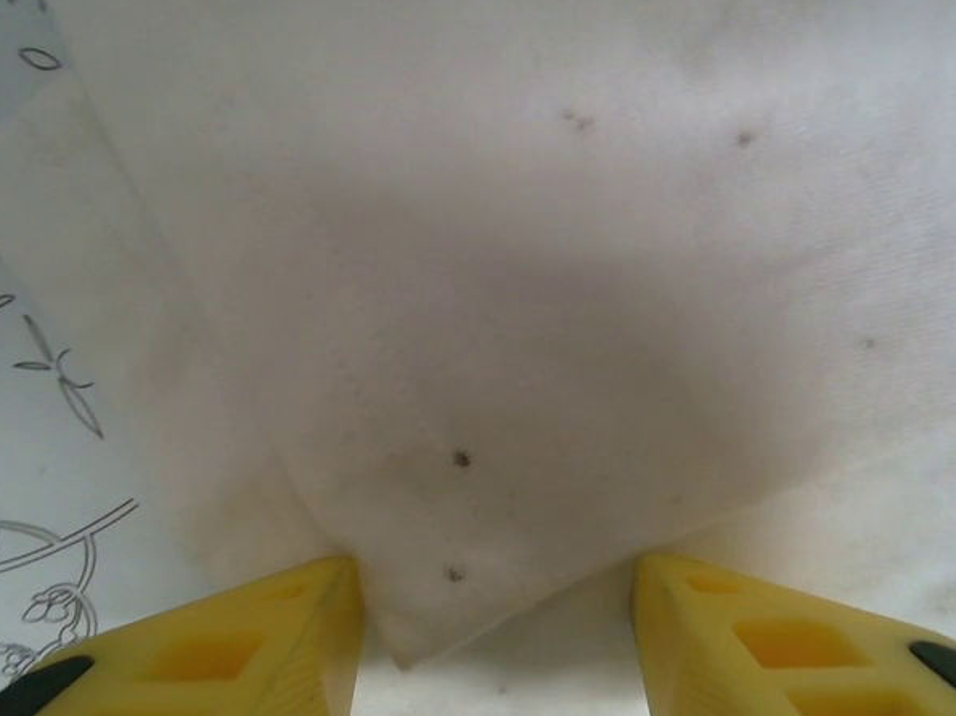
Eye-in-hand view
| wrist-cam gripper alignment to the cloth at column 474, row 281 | Left by 3 millimetres and up by 43 millimetres. |
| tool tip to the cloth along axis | 12 millimetres. |
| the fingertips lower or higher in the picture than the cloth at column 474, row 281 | Lower. |
